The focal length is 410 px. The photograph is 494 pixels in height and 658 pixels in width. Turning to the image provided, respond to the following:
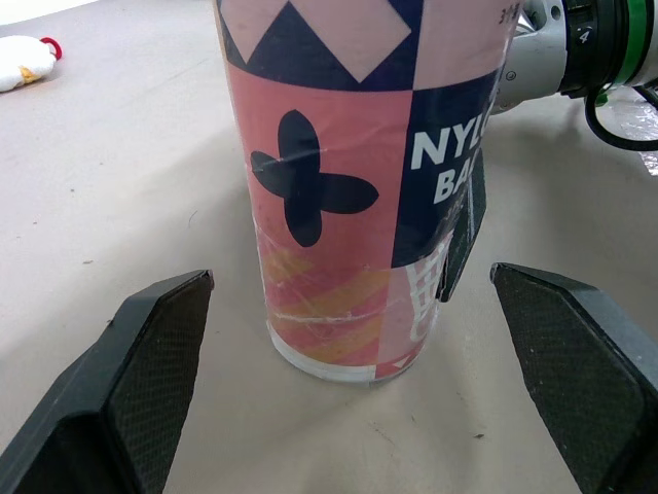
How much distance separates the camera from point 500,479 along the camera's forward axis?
0.342 ft

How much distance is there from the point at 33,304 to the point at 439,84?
0.552 feet

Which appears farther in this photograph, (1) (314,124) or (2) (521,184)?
(2) (521,184)

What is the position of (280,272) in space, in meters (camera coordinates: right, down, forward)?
(-0.012, 0.006, 0.104)

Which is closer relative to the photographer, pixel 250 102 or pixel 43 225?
pixel 250 102

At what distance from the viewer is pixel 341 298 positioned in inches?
3.99

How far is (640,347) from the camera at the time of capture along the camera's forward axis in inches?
2.45

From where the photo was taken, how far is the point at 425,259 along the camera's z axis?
0.320 feet

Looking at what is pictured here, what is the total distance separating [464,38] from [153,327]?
0.072 m

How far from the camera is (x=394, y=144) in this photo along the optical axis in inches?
2.90

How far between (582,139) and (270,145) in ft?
0.765

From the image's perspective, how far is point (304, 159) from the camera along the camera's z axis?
7.8 centimetres

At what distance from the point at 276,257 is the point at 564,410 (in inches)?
2.72

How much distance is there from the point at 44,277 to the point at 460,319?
0.554ft

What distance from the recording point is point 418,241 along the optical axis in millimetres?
92

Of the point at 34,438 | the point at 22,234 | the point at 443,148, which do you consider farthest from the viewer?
the point at 22,234

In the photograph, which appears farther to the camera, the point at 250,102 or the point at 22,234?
the point at 22,234

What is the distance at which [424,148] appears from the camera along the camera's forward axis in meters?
0.075

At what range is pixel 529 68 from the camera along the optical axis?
221 mm

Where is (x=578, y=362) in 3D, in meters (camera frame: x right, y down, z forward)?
(0.044, 0.020, 0.070)

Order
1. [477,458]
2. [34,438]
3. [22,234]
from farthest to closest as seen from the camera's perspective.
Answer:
[22,234] → [477,458] → [34,438]

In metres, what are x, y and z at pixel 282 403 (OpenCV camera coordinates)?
(-0.014, 0.048, 0.123)

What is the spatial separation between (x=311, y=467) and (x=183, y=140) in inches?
8.68
